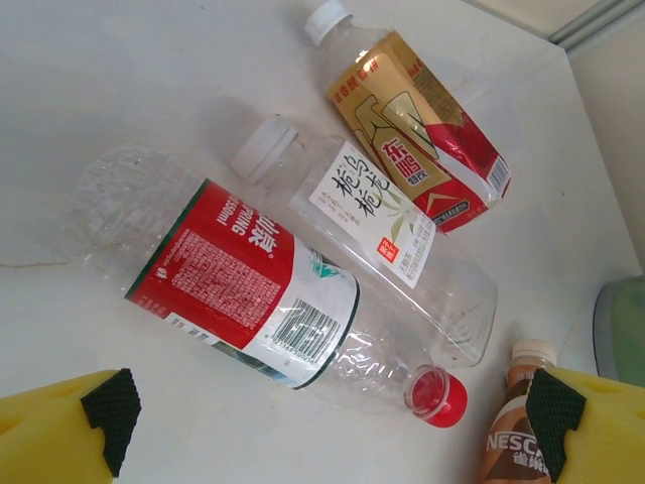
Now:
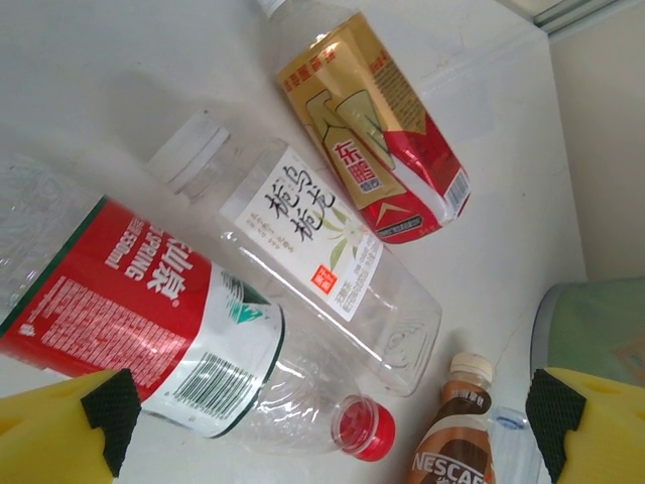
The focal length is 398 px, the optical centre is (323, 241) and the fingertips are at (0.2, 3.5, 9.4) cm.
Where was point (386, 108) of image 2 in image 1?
[426, 105]
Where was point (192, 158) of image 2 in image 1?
[267, 154]
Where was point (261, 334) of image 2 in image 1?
[340, 288]
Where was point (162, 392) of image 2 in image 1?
[263, 335]
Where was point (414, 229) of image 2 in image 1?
[462, 213]
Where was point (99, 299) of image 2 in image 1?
[214, 249]
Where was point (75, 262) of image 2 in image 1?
[195, 219]
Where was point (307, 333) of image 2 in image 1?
[377, 297]
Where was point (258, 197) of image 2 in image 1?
[326, 178]
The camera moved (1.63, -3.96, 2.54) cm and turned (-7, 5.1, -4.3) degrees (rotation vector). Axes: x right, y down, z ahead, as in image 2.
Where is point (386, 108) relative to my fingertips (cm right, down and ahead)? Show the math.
Match in image 1: (426, 105)
Lens distortion: small
Without the rotation = (426, 105) rotated by (7, -5.1, 4.3) degrees = (405, 59)
Parallax in y = 59 - 108 = -49 px
Pixels from centre = 59 - 241 = -182 px
Depth = (focal length * move down - pixels from centre * move ahead) / parallax = (398 * (-3.96) - (-182) * 2.54) / (-49) = (-1576.08 - (-462.28)) / (-49) = -1113.8 / (-49) = 22.7 cm
Right of the camera = (x - centre x) * depth / focal length = (386 - 323) * 22.7 / 398 = 3.6 cm
Down from the camera = (y - centre y) * depth / focal length = (108 - 241) * 22.7 / 398 = -7.6 cm
From the fingertips = (right, down, depth) - fingertips = (3.6, -7.6, 22.7) - (0.2, 3.5, 9.4) = (3.4, -11.1, 13.3) cm
Would closing now pinch that exact spot? no
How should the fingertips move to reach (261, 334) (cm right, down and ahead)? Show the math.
Match in image 1: (340, 288)
Lens distortion: small
Without the rotation = (340, 288) rotated by (7, -5.1, 4.3) degrees = (303, 239)
Parallax in y = 239 - 334 = -95 px
Pixels from centre = 239 - 241 = -2 px
Depth = (focal length * move down - pixels from centre * move ahead) / parallax = (398 * (-3.96) - (-2) * 2.54) / (-95) = (-1576.08 - (-5.08)) / (-95) = -1571 / (-95) = 16.5 cm
Right of the camera = (x - centre x) * depth / focal length = (261 - 323) * 16.5 / 398 = -2.6 cm
Down from the camera = (y - centre y) * depth / focal length = (334 - 241) * 16.5 / 398 = 3.9 cm
From the fingertips = (right, down, depth) - fingertips = (-2.6, 3.9, 16.5) - (0.2, 3.5, 9.4) = (-2.8, 0.4, 7.1) cm
Would closing now pinch that exact spot? no
